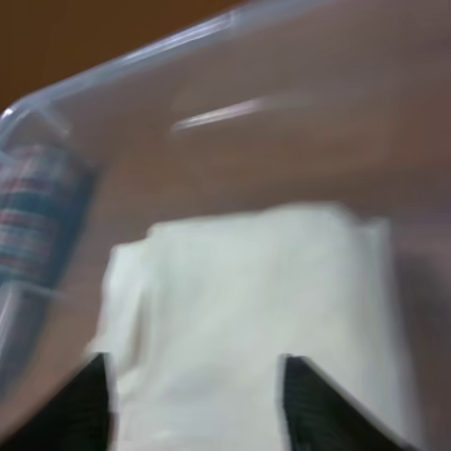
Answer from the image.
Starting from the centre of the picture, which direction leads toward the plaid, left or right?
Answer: Left
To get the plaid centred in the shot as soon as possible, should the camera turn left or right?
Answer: Left
